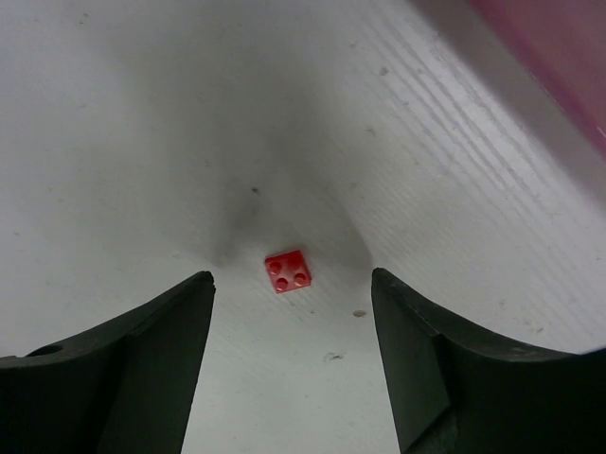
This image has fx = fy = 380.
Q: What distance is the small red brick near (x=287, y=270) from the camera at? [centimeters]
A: Approximately 15.6 cm.
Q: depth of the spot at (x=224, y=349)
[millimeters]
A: Approximately 178 mm.
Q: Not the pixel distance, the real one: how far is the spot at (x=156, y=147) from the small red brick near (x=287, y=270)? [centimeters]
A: Approximately 7.0 cm.
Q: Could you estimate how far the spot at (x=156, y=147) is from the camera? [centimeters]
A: Approximately 14.0 cm.
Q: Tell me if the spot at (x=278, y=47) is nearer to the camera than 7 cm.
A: Nope.
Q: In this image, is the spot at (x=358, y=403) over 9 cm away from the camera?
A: Yep.
